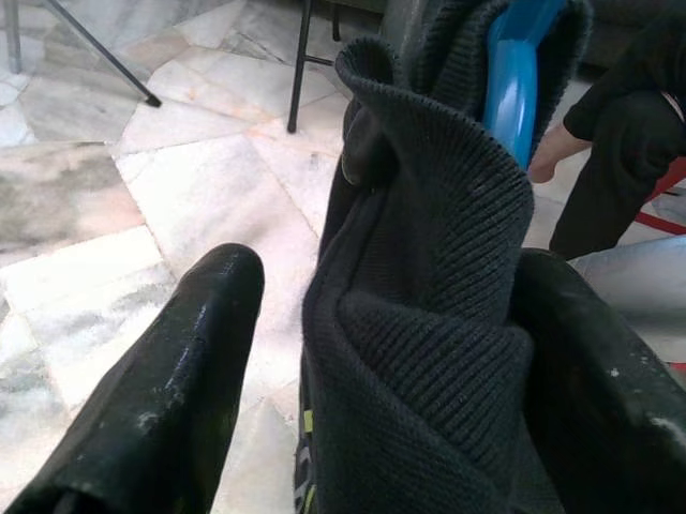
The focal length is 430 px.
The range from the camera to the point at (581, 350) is 65 millimetres.
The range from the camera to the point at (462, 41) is 69 millimetres.
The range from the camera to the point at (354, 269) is 88 millimetres.
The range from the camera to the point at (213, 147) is 1068 millimetres.
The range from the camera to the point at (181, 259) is 914 millimetres.
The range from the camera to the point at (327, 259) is 101 millimetres.
